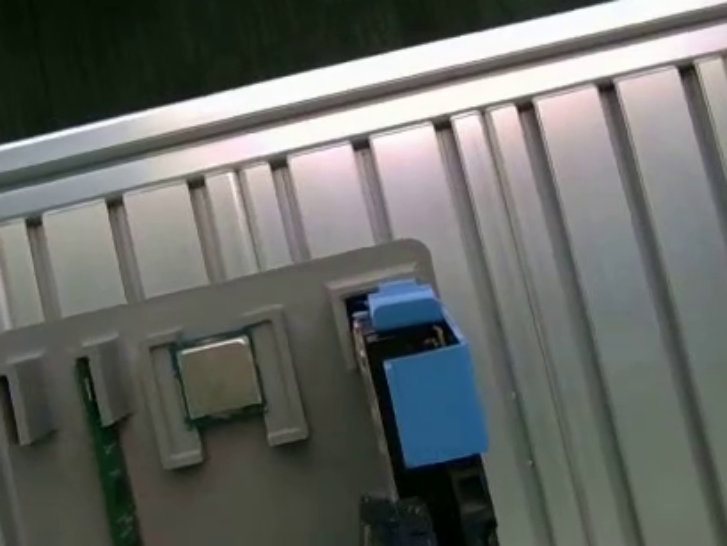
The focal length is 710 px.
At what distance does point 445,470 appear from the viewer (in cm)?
17.4

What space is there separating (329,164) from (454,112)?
0.064 m

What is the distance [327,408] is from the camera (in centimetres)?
31.9

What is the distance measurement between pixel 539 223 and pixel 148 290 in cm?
18.5

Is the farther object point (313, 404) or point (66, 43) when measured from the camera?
point (66, 43)

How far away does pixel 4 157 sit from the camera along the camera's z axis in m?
0.324

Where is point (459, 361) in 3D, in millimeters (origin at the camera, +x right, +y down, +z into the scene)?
(23, 21, 170)

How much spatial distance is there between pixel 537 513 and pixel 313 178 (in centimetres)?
18.5

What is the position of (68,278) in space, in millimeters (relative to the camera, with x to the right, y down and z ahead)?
(-138, 2, 325)

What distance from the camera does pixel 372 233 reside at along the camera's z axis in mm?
329

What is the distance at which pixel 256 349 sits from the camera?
311 millimetres

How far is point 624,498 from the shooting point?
0.332 meters

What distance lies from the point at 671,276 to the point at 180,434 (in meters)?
0.234

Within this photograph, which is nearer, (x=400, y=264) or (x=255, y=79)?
(x=400, y=264)

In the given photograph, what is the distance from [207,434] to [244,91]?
15.9 cm

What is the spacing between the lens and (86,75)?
1.135 m

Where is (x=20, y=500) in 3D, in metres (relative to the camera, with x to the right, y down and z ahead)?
(-0.155, 0.102, 0.318)

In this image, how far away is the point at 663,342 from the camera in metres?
0.331

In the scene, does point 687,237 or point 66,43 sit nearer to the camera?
point 687,237

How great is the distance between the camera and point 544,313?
330 mm

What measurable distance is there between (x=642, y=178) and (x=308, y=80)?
16.4 centimetres
